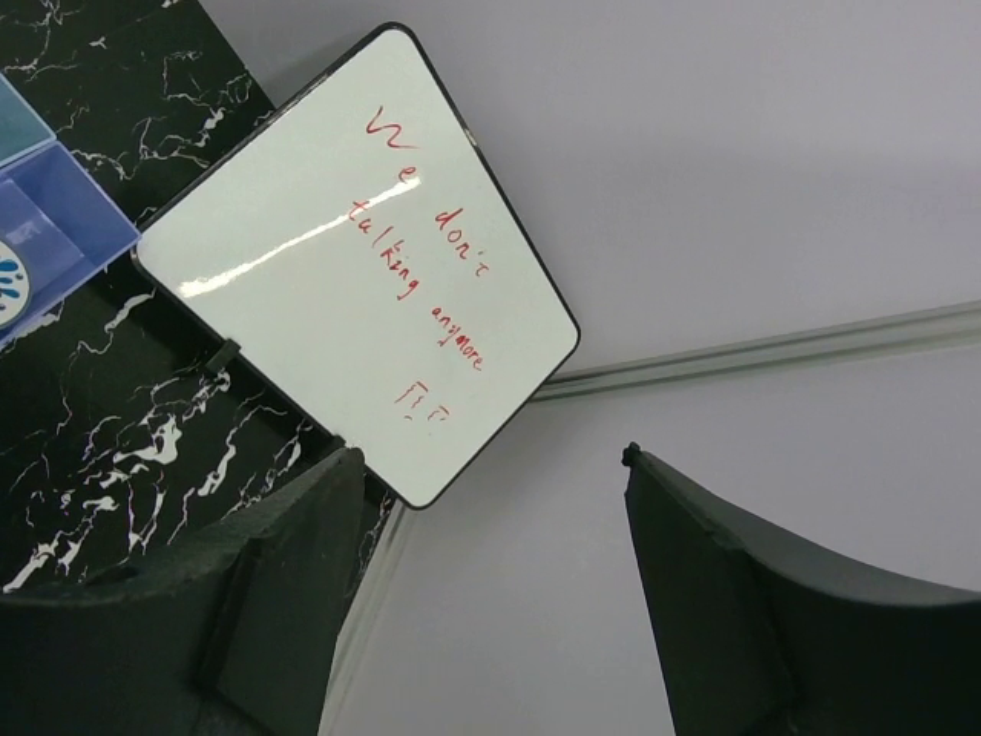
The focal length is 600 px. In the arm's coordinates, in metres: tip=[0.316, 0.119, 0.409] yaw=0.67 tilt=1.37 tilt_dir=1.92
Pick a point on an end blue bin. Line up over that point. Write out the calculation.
End blue bin: pixel (63, 230)
Where the gripper would land: left of the image
Error right in the image ≈ 0.023 m
Error up in the image ≈ 0.210 m
Image right, in the arm's axes = (cos(yaw), sin(yaw)) = (cos(0.67), sin(0.67)) = (0.784, 0.621)
Image up, in the arm's axes = (-sin(yaw), cos(yaw)) = (-0.621, 0.784)
Move = error right × image right + error up × image up = 0.023 × (0.784, 0.621) + 0.210 × (-0.621, 0.784) = (-0.112, 0.179) m
Goal = tip + move = (0.316, 0.119) + (-0.112, 0.179) = (0.204, 0.298) m
Distance to move = √((-0.112)² + 0.179²) = 0.211 m
Lined up already (within 0.02 m)? 0.211 ≥ 0.02, so no
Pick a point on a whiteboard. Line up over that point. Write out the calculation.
Whiteboard: pixel (356, 246)
Where the gripper would land: left of the image
Error right in the image ≈ 0.212 m
Error up in the image ≈ 0.256 m
Image right, in the arm's axes = (cos(yaw), sin(yaw)) = (cos(0.67), sin(0.67)) = (0.784, 0.621)
Image up, in the arm's axes = (-sin(yaw), cos(yaw)) = (-0.621, 0.784)
Move = error right × image right + error up × image up = 0.212 × (0.784, 0.621) + 0.256 × (-0.621, 0.784) = (0.007, 0.332) m
Goal = tip + move = (0.316, 0.119) + (0.007, 0.332) = (0.323, 0.451) m
Distance to move = √(0.007² + 0.332²) = 0.332 m
Lined up already (within 0.02 m)? 0.332 ≥ 0.02, so no
